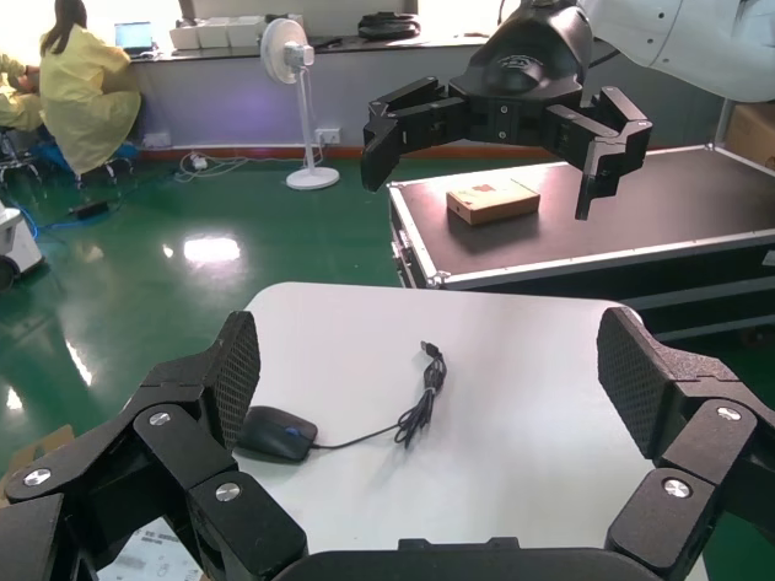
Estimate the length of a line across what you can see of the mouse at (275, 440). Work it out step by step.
True size ≈ 5.2 cm
Endpoints: (271, 457), (284, 411)
Size in the image = √((284 - 271)² + (457 - 411)²) = 48 px
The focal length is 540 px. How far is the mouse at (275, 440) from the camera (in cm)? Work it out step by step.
Depth = focal length × true size / size in the image = 540 × 5.2 / 48 = 58.5 cm
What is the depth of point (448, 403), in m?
0.635
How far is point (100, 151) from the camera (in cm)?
332.1
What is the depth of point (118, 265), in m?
2.636
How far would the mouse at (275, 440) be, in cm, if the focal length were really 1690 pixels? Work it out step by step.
Depth = focal length × true size / size in the image = 1690 × 5.2 / 48 = 183.1 cm
